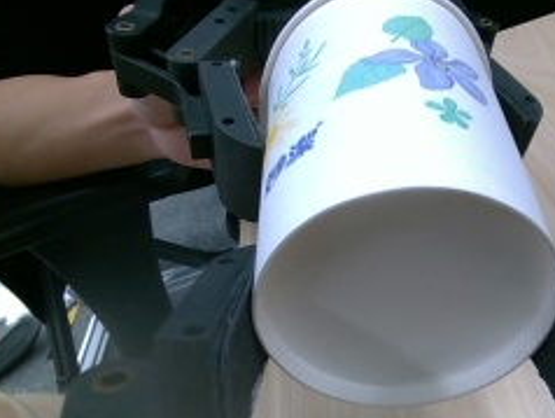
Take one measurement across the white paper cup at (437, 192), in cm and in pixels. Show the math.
Real size ≈ 4.2 cm
Edges: (264, 192), (532, 192)
Size in pixels = 532 − 264 = 268 px
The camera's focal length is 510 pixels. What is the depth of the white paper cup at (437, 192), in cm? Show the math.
Depth = focal length × real size ÷ size in pixels = 510 × 4.2 ÷ 268 = 8.0 cm
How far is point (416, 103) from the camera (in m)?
0.08
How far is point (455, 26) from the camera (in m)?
0.12
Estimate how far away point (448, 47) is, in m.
0.10
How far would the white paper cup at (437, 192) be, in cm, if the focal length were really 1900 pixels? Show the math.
Depth = focal length × real size ÷ size in pixels = 1900 × 4.2 ÷ 268 = 29.8 cm
